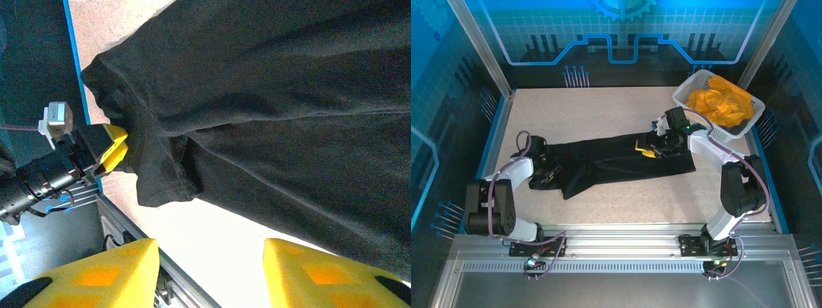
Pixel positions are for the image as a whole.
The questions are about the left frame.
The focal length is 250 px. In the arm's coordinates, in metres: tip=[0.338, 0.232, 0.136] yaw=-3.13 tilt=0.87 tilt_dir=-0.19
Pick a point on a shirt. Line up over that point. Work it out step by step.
Shirt: pixel (270, 96)
Where the gripper would land: (348, 170)
Error right in the image ≈ -0.065 m
Error up in the image ≈ 0.046 m
Image right, in the arm's axes = (cos(yaw), sin(yaw)) = (cos(-3.13), sin(-3.13)) = (-1.000, -0.012)
Image up, in the arm's axes = (-sin(yaw), cos(yaw)) = (0.012, -1.000)
Move = error right × image right + error up × image up = -0.065 × (-1.000, -0.012) + 0.046 × (0.012, -1.000) = (0.066, -0.045) m
New position = tip + move = (0.338, 0.232) + (0.066, -0.045) = (0.404, 0.187) m
Length of the move = √(0.066² + (-0.045)²) = 0.080 m
Lined up to begin with (within 0.02 m)? 0.080 ≥ 0.02, so no
